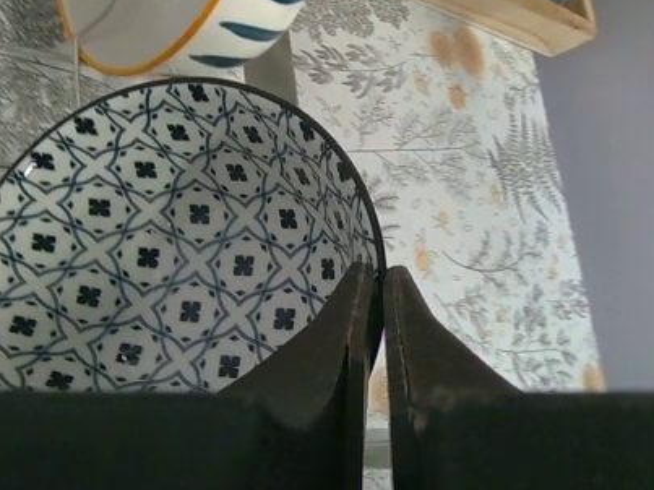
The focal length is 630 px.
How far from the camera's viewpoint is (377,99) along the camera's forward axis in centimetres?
40.8

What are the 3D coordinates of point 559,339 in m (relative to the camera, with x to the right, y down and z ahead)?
(0.191, 0.078, 0.509)

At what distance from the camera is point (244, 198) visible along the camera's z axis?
0.192m

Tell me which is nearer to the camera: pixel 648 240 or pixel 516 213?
pixel 516 213

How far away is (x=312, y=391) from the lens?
0.262 feet

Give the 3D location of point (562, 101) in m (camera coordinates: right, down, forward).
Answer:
(0.239, -0.146, 0.612)

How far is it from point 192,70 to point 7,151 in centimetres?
9.4

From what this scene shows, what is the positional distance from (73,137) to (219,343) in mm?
72

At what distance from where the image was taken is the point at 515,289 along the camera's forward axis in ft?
1.569

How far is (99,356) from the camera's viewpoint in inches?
7.52

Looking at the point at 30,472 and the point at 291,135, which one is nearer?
the point at 30,472

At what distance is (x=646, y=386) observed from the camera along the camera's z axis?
578mm

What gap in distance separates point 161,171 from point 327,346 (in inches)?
4.41

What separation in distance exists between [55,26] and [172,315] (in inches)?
5.85

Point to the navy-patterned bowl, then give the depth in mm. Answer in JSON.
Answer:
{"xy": [161, 240], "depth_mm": 197}

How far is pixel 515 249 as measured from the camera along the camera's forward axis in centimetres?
49.0

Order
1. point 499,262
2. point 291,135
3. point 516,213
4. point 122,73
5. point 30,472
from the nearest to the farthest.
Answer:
point 30,472 < point 291,135 < point 122,73 < point 499,262 < point 516,213

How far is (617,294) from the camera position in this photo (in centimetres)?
59.1
